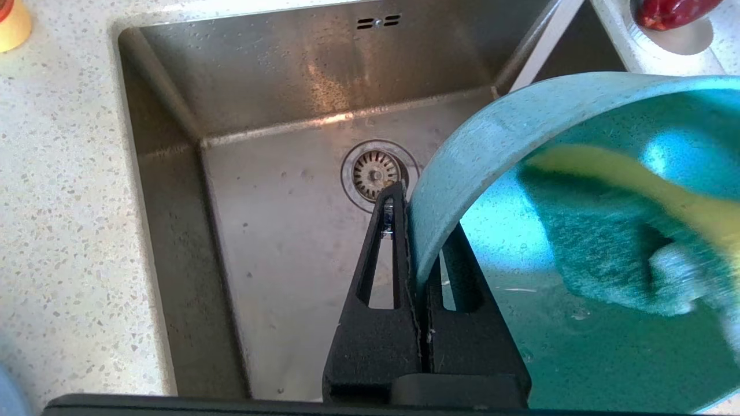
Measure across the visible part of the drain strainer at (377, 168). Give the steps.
True size ~ 7.3 cm
Edges: (356, 188), (391, 156)
Size in pixels = sqrt((391 - 356)**2 + (188 - 156)**2) = 47 px
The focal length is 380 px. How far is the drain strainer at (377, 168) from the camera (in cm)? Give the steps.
Distance from the camera = focal length * true size / size in pixels = 380 * 7.3 / 47 = 59.0 cm
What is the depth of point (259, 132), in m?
0.535
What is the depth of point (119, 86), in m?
0.303
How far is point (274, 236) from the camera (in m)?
0.510
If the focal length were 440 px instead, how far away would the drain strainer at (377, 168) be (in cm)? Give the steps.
Distance from the camera = focal length * true size / size in pixels = 440 * 7.3 / 47 = 68.3 cm
